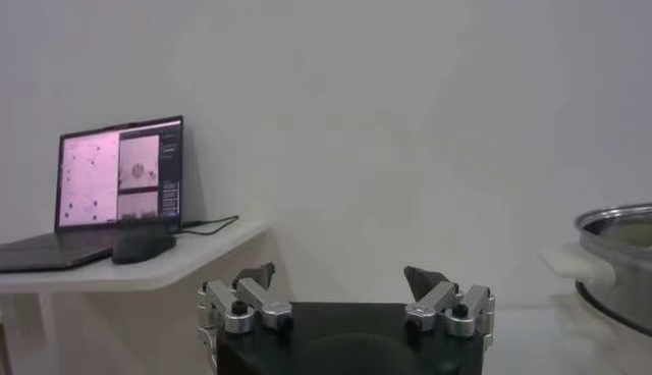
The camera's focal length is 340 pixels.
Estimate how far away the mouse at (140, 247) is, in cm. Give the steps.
True span ≈ 9.4 cm
Edge pixels: (112, 252), (175, 242)
Span in pixels = sqrt((175 - 112)^2 + (252 - 242)^2) = 64 px
Distance = focal length * true span / span in pixels = 340 * 9.4 / 64 = 49.9 cm
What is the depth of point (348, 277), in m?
0.70
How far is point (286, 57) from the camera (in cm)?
70.7
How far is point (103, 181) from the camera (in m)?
0.79
